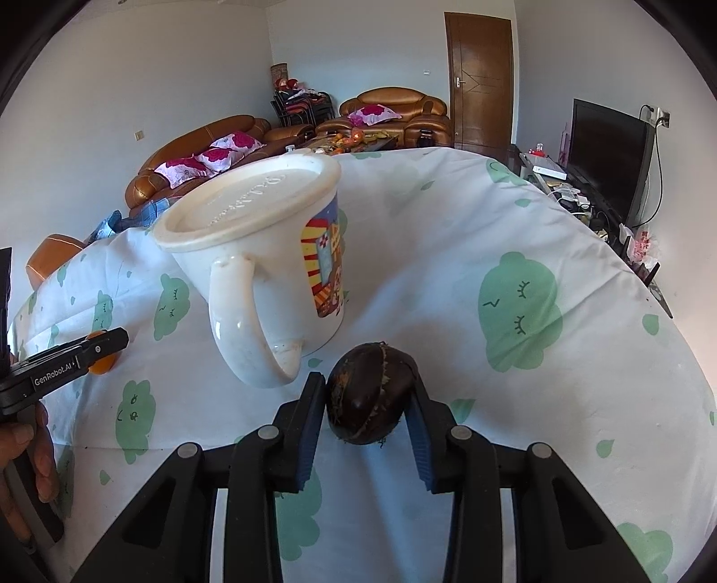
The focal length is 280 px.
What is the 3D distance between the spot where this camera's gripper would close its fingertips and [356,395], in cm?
3.5

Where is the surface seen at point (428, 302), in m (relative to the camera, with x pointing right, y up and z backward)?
(0.038, 0.004, -0.152)

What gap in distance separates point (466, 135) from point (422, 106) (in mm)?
903

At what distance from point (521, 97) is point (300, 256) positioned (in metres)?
4.144

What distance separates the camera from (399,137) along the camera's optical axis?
236.4cm

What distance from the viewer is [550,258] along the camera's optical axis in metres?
0.124

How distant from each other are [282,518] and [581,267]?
0.193m

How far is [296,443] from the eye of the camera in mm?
72

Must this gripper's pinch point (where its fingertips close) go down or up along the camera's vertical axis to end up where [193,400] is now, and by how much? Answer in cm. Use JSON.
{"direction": "down", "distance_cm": 2.0}

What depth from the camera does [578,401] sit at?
82mm

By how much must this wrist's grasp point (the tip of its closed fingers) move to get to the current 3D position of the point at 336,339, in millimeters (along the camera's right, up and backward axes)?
(-16, 18, -34)

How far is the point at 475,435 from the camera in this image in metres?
0.072

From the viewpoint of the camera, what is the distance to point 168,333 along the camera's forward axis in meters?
0.184

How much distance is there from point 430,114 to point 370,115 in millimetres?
728

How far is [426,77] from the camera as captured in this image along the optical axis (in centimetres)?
262.5

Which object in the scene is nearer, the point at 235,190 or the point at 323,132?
the point at 235,190

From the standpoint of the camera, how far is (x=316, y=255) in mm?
118

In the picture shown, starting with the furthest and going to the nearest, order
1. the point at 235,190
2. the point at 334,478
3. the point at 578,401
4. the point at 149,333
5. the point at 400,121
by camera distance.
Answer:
the point at 400,121 → the point at 149,333 → the point at 235,190 → the point at 334,478 → the point at 578,401

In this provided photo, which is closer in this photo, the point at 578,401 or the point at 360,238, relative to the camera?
the point at 578,401

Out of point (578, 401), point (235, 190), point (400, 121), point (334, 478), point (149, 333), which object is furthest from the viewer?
point (400, 121)

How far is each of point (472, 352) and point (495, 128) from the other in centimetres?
414.7

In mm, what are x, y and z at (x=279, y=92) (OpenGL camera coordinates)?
(-1152, 3027, -2833)

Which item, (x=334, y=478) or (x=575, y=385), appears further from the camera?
(x=334, y=478)

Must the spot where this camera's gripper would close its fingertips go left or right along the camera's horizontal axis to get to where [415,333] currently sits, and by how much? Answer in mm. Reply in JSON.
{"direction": "right", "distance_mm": 28}

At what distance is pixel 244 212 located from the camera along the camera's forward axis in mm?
108

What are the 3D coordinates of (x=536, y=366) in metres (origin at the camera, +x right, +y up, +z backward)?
(0.077, -0.025, -0.102)

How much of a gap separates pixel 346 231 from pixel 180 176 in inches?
91.32
